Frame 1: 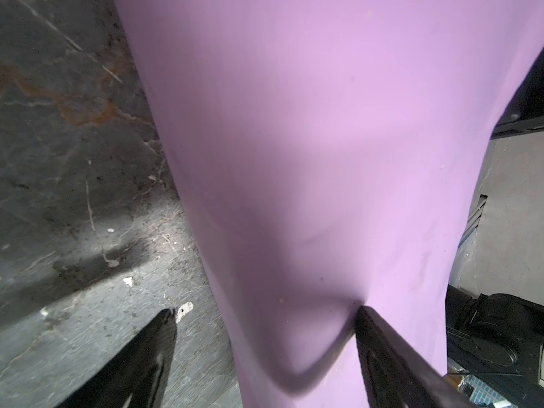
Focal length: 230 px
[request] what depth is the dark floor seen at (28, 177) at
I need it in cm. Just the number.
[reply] 7.6
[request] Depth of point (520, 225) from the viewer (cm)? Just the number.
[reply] 54.1
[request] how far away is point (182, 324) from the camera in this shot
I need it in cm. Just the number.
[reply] 13.6
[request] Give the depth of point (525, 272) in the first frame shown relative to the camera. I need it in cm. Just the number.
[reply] 56.9
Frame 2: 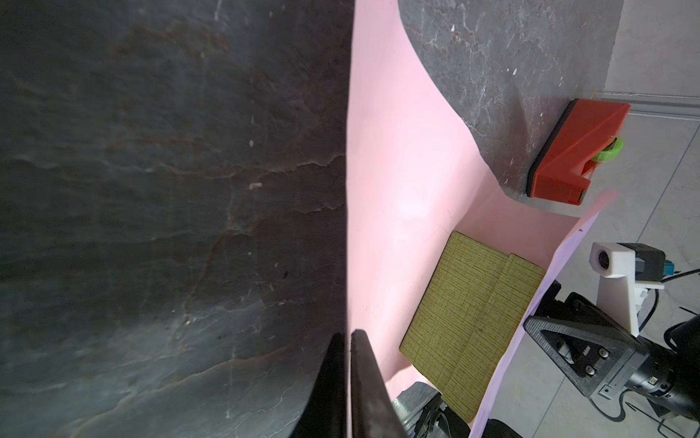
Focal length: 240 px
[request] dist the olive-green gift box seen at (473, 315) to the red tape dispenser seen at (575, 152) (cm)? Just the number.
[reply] 29.3
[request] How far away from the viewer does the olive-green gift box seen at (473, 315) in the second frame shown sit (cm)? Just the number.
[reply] 20.7
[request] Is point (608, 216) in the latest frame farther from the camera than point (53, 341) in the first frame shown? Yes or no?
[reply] yes
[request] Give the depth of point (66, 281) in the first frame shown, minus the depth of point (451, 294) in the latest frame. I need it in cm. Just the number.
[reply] -12.7
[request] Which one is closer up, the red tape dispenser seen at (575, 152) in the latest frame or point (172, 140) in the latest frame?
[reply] point (172, 140) in the latest frame
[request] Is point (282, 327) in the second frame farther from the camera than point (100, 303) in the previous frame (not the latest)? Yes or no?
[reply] yes
